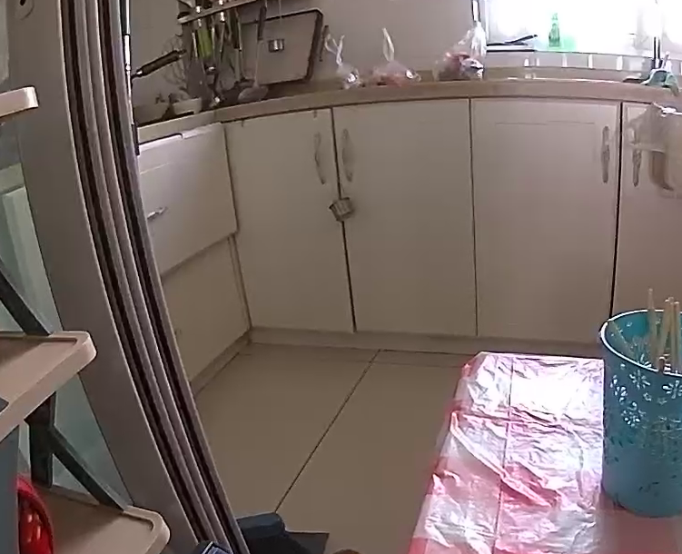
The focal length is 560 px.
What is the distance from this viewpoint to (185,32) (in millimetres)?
1949

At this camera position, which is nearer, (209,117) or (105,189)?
(105,189)

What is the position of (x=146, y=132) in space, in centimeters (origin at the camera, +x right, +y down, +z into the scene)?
(-49.0, -37.1, 130.9)

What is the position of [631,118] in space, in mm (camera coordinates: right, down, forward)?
(664, -410, 1176)

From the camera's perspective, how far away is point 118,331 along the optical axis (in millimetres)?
459

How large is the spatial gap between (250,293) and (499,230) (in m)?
0.810

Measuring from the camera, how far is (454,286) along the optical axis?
1521 millimetres

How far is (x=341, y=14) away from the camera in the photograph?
1.885m

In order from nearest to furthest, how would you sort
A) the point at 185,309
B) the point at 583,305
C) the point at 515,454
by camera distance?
1. the point at 515,454
2. the point at 583,305
3. the point at 185,309

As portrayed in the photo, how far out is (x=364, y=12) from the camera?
1.855 metres

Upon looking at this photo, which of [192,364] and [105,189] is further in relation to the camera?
[192,364]

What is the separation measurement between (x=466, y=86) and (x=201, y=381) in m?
1.096

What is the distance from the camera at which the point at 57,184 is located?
0.405 metres

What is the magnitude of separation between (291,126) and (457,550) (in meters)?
1.310

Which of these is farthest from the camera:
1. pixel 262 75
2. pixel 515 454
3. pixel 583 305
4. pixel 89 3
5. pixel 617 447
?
pixel 262 75

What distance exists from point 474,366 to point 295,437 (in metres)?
0.761

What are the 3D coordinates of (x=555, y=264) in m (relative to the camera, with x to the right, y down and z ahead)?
(0.552, -0.043, 1.384)

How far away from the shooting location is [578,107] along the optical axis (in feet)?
4.034

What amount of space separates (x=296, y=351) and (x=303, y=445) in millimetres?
496

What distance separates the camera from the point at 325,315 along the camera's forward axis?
171.7 cm

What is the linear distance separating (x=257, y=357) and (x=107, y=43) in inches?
56.51

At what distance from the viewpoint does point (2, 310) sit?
41.6cm

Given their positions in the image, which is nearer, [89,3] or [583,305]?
[89,3]
